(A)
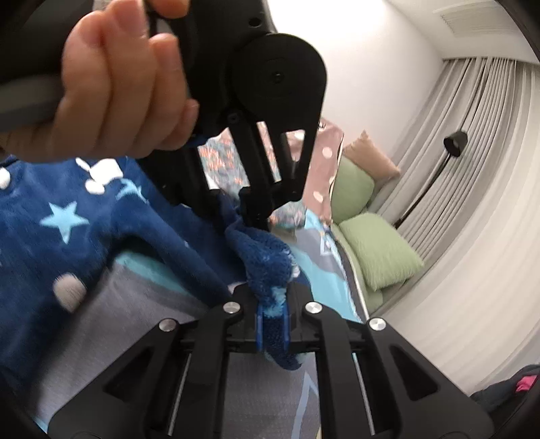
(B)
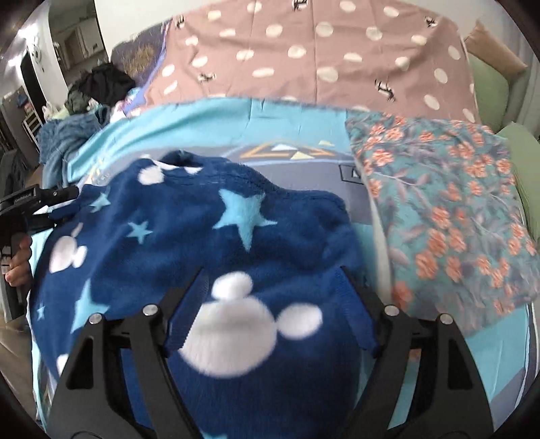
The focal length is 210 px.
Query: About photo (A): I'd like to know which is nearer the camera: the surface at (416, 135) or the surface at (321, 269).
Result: Pretty sure it's the surface at (321, 269).
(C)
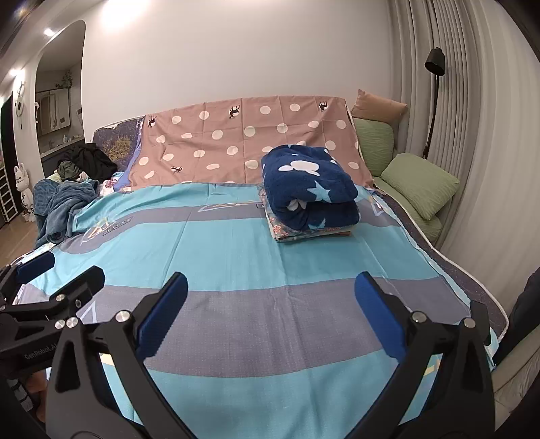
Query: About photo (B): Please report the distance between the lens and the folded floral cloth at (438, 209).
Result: 115 millimeters, roughly.
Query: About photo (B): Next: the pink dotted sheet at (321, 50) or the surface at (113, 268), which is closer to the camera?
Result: That's the surface at (113, 268).
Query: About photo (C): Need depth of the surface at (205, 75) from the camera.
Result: I'd say 1169 millimeters.
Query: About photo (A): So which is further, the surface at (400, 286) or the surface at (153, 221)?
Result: the surface at (400, 286)
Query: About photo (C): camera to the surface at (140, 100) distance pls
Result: Roughly 1175 millimeters.
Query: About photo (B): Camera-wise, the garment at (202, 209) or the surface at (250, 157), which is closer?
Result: Going with the garment at (202, 209).
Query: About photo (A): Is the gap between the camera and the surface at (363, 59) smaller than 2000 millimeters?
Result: Yes
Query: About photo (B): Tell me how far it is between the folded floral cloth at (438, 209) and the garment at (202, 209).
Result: My estimate is 187 millimeters.
